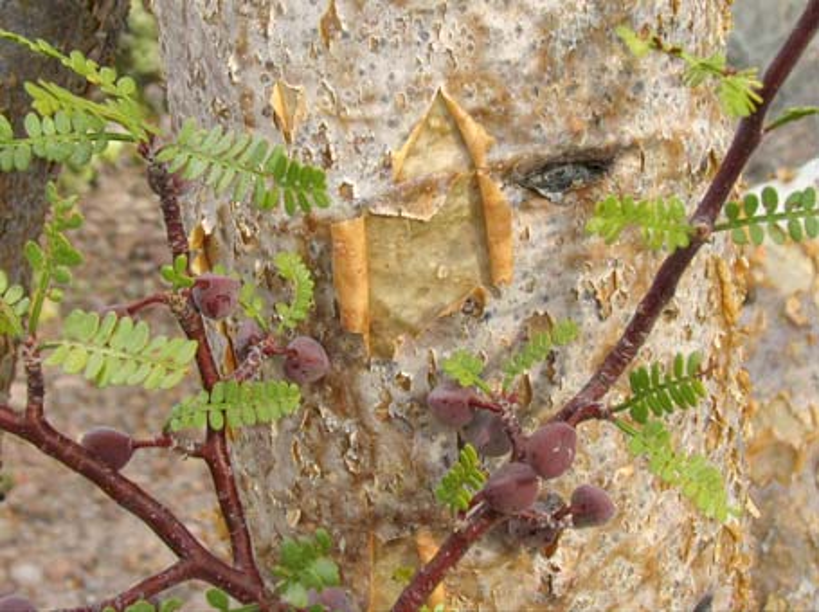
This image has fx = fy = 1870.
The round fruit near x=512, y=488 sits 12.1 in from the camera.
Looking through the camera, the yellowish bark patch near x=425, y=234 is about 13.0 in away.
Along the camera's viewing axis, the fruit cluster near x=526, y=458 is 12.3 in out.
